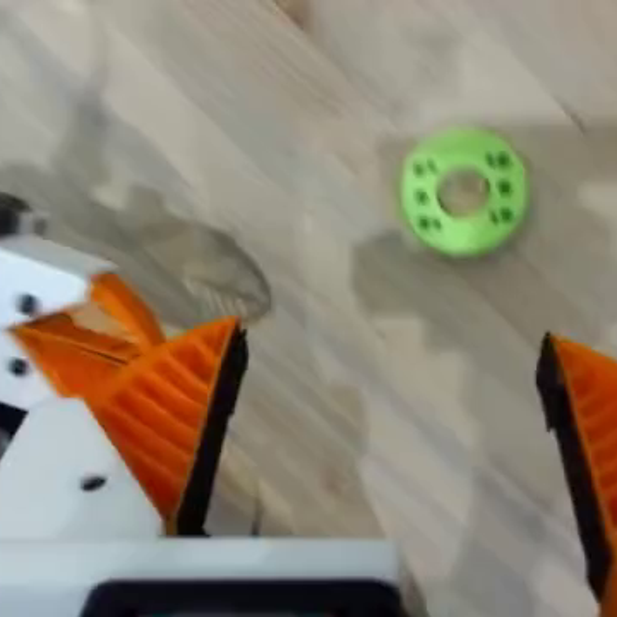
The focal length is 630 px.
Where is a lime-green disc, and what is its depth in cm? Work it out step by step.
Location: (460, 153)
Opposite edges: (401, 192), (528, 192)
Apparent size = 528 - 401 = 127 px
Physical size ≈ 8.7 cm
Distance = focal length * physical size / apparent size = 630 * 8.7 / 127 = 43.2 cm
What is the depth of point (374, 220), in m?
0.464
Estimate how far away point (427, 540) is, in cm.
52.9
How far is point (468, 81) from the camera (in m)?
0.436
